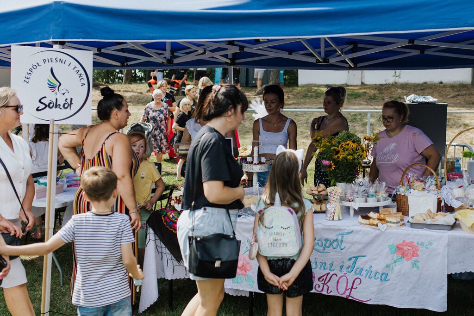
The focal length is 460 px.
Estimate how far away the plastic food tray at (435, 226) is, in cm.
284.0
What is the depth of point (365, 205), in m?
3.053
